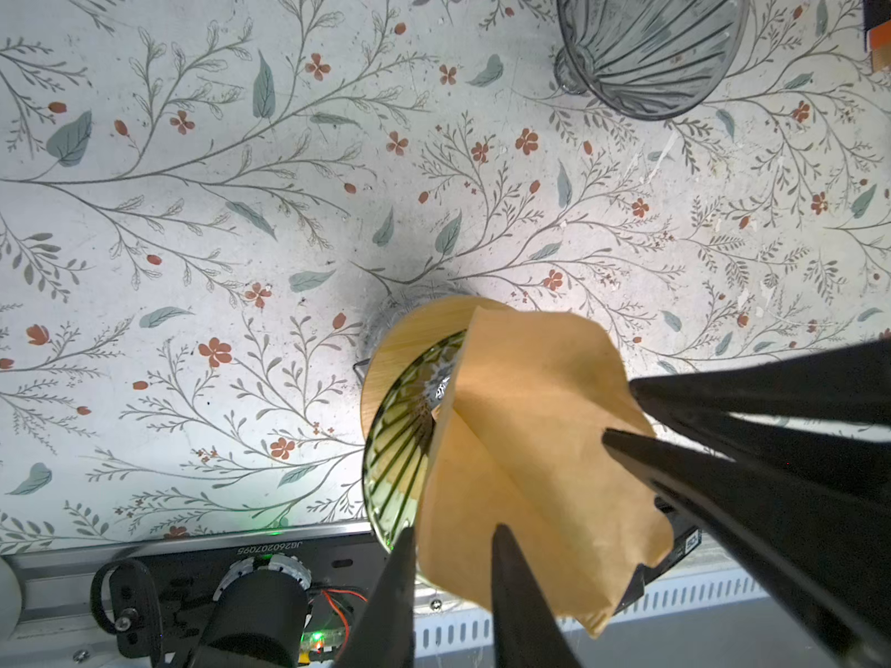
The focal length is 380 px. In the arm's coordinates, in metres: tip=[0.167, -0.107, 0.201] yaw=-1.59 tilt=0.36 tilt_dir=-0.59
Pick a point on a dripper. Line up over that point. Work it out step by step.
Dripper: pixel (399, 440)
Where the gripper would land: (437, 507)
Offset right in the picture ≈ -0.008 m
Offset up in the picture ≈ 0.005 m
Picture right, in the arm's axes = (cos(yaw), sin(yaw)) = (cos(-1.59), sin(-1.59)) = (-0.019, -1.000)
Picture up, in the arm's axes = (-sin(yaw), cos(yaw)) = (1.000, -0.019)
Move = offset right × picture right + offset up × picture up = -0.008 × (-0.019, -1.000) + 0.005 × (1.000, -0.019) = (0.005, 0.008) m
Target = tip + move = (0.167, -0.107) + (0.005, 0.008) = (0.172, -0.099) m
Length of the move = √(0.005² + 0.008²) = 0.009 m
Lined up already (within 0.02 m)? 0.009 < 0.02, so yes
